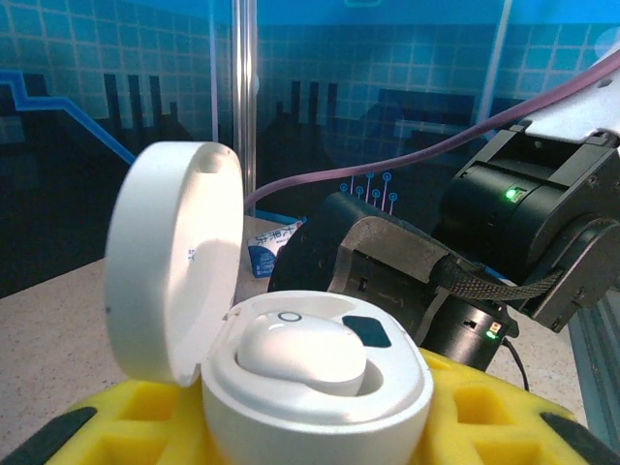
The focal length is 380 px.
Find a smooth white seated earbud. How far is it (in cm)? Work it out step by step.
Pixel: (300, 353)
Endpoints: (242, 333), (365, 367)
Size in the image = sqrt((365 - 242)^2 + (367 - 333)^2) = 128 px
Physical size ≈ 2.1 cm
Depth = focal length * physical size / size in the image = 380 * 2.1 / 128 = 6.2 cm
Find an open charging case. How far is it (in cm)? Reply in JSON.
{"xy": [320, 397], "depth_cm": 5.2}
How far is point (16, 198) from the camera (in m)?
0.510
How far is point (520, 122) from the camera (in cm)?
20.6
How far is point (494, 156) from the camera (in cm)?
20.6
